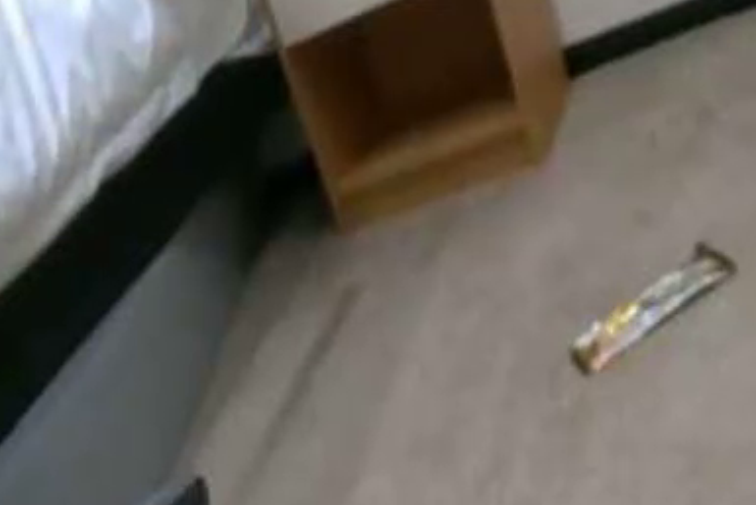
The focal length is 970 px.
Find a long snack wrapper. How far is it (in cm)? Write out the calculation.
Location: (633, 321)
Endpoints: (576, 365), (722, 255)
Apparent size = √((722 − 576)² + (365 − 255)²) = 183 px
Actual size ≈ 21.1 cm
Distance from the camera = focal length × actual size / apparent size = 970 × 21.1 / 183 = 111.8 cm
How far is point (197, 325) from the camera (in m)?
1.495
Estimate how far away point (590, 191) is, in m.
1.471
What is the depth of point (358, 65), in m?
1.866
